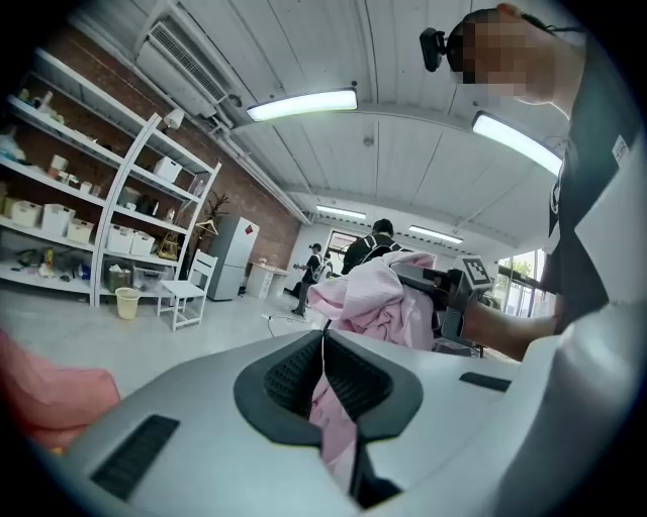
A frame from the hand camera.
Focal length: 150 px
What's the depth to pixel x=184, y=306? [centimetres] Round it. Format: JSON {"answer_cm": 177}
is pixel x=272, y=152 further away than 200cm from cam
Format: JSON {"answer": true}
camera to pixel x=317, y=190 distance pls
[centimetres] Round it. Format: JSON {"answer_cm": 420}
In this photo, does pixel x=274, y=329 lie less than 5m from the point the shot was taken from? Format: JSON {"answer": true}
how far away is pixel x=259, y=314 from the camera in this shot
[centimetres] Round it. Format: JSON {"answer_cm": 302}
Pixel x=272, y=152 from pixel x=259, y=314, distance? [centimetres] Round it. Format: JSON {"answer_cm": 366}
